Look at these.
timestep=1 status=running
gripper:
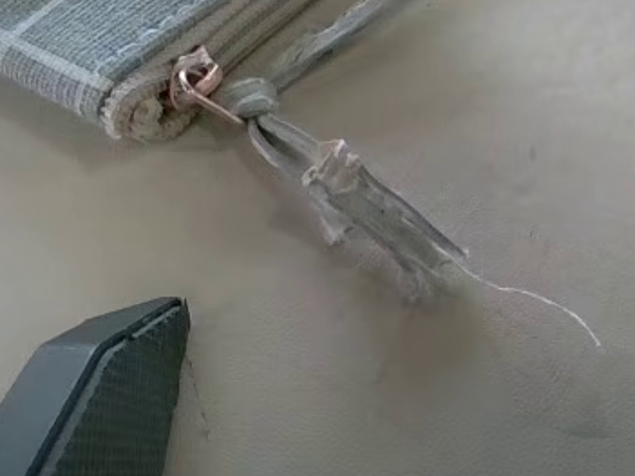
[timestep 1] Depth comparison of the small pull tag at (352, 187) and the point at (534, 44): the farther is the point at (534, 44).
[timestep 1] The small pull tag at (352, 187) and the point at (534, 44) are 5 cm apart.
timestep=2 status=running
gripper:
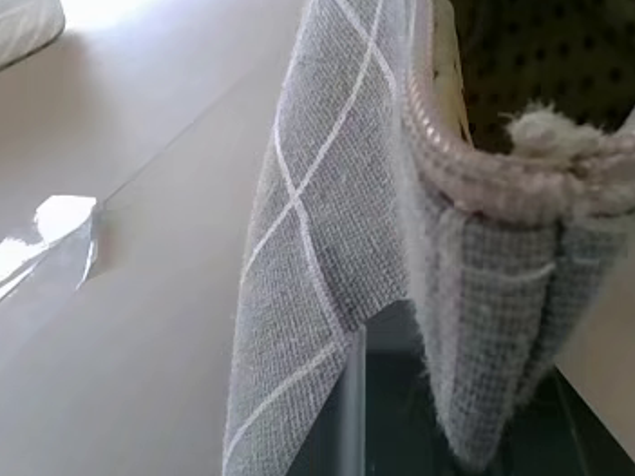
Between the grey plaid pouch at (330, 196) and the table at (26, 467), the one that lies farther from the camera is the table.
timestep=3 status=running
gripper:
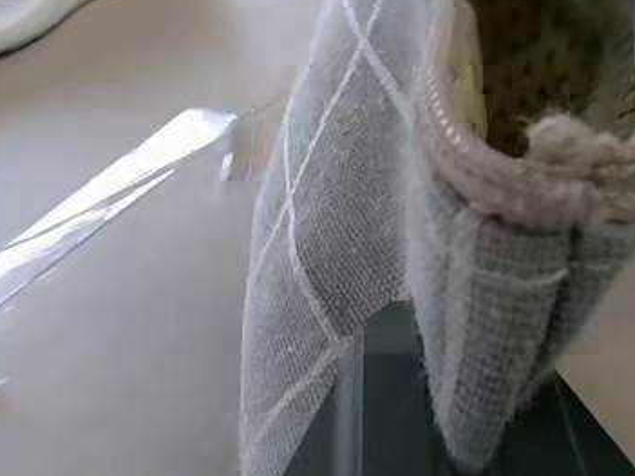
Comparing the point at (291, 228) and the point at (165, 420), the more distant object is the point at (165, 420).
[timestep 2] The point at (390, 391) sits 7 cm from the camera.
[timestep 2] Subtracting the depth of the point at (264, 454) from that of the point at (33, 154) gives 25 cm.
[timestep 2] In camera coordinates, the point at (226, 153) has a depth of 30 cm.
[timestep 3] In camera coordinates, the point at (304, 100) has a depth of 13 cm.
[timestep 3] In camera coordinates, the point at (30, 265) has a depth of 26 cm.
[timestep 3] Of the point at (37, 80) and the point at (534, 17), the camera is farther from the point at (37, 80).
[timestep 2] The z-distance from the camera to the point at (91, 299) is 24 cm.
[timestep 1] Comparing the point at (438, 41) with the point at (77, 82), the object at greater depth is the point at (438, 41).
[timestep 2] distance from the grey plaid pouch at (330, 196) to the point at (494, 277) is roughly 6 cm
